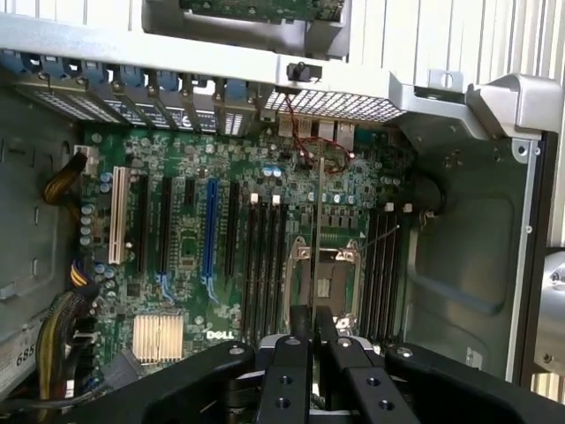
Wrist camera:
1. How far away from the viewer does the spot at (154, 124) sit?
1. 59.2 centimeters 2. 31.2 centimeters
2
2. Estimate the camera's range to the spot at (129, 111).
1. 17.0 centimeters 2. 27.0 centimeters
2
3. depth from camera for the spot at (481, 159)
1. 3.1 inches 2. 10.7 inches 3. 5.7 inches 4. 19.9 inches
2
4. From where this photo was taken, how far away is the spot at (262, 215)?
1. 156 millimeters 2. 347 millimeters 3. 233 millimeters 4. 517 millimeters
2
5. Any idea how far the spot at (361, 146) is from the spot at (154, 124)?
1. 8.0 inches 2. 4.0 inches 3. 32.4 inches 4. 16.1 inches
1
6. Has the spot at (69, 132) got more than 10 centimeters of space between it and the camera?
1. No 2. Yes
2
